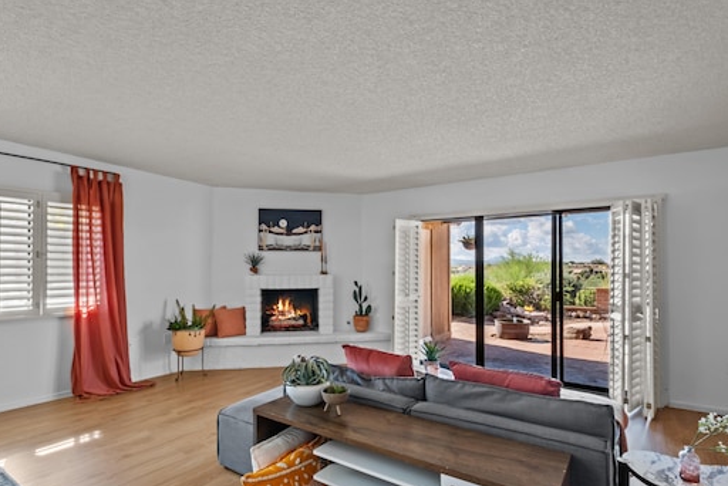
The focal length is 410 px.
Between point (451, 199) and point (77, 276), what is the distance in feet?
14.0

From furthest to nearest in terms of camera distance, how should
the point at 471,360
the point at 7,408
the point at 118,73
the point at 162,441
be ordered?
the point at 471,360 → the point at 7,408 → the point at 162,441 → the point at 118,73

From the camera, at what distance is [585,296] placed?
4.68 m

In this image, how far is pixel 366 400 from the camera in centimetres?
207

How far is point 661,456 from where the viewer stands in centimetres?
201

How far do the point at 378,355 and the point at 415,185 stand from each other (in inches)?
137

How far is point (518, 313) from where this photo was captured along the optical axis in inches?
216

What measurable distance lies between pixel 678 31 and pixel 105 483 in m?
3.94

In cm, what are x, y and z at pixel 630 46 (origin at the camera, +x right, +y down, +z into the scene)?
(132, -97, 213)

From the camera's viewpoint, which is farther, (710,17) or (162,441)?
(162,441)

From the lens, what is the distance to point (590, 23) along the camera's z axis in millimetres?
1940

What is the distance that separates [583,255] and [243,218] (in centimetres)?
425

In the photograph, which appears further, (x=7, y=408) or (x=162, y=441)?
(x=7, y=408)

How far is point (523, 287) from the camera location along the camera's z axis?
5.30 m

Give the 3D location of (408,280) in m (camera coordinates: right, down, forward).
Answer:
(0.58, 0.50, 5.40)

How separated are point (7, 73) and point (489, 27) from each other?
2.67 meters

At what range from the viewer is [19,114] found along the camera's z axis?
305 centimetres

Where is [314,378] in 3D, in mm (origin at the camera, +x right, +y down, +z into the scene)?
(-243, 674, 2019)

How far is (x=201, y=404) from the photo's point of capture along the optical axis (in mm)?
3876

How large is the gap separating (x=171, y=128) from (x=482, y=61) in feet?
7.88

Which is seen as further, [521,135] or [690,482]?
[521,135]

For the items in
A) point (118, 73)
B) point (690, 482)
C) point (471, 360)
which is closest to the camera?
point (690, 482)

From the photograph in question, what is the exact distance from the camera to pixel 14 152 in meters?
3.78
